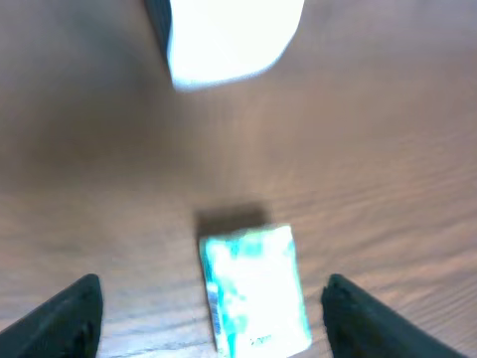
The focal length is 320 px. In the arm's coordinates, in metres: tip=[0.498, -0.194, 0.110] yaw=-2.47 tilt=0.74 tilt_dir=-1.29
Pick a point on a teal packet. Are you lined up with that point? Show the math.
Teal packet: pixel (248, 257)
Spot straight below the gripper: (149, 270)
Offset right in the picture: about 0.052 m
Offset up in the picture: about 0.010 m
Picture right, in the arm's axes = (cos(yaw), sin(yaw)) = (cos(-2.47), sin(-2.47)) = (-0.783, -0.622)
Picture up, in the arm's axes = (-sin(yaw), cos(yaw)) = (0.622, -0.783)
Move = offset right * picture right + offset up * picture up = 0.052 * (-0.783, -0.622) + 0.010 * (0.622, -0.783) = (-0.034, -0.040) m
New position = tip + move = (0.498, -0.194) + (-0.034, -0.040) = (0.464, -0.234) m
Length of the move = sqrt((-0.034)^2 + (-0.040)^2) = 0.052 m
Lined up (within 0.02 m)? 0.052 >= 0.02, so no
